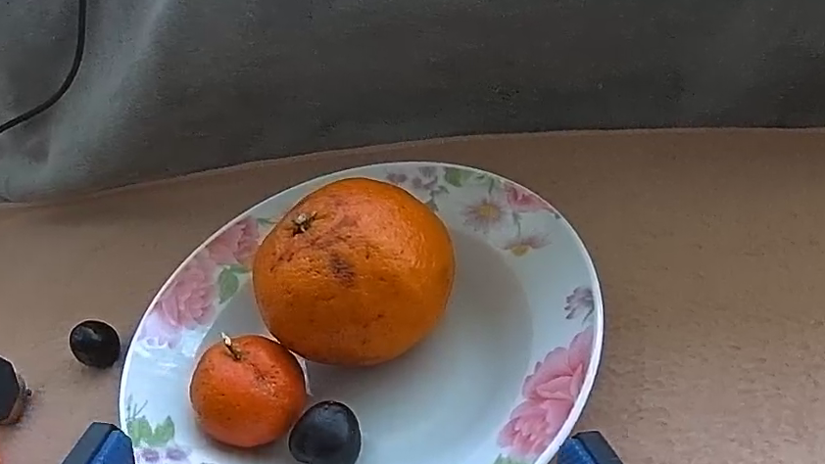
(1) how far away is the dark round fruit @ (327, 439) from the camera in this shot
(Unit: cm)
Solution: 19.1 cm
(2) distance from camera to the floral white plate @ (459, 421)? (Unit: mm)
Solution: 194 mm
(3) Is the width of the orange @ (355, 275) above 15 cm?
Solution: no
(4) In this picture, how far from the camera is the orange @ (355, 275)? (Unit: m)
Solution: 0.193 m
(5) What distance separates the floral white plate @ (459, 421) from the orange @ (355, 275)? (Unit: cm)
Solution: 6.0 cm
